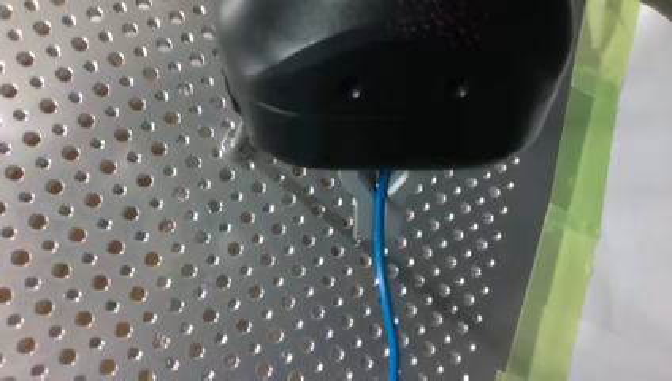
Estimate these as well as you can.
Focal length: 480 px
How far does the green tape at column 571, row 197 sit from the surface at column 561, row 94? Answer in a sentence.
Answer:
The green tape at column 571, row 197 lies at a distance from the surface at column 561, row 94 of about 0.082m.
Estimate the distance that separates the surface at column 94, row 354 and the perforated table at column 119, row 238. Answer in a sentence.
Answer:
The 3D distance between the surface at column 94, row 354 and the perforated table at column 119, row 238 comes to 0.061m.
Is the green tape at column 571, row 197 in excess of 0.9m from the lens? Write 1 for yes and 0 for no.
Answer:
0
